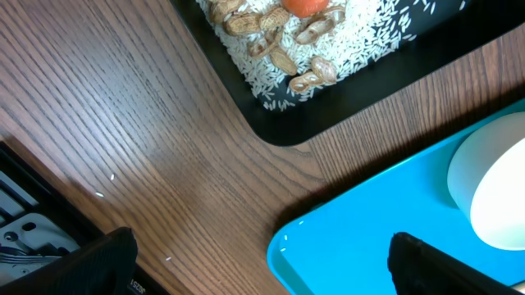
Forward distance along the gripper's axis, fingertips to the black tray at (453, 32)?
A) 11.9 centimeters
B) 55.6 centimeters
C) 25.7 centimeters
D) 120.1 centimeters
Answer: A
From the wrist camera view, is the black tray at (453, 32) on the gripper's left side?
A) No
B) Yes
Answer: A
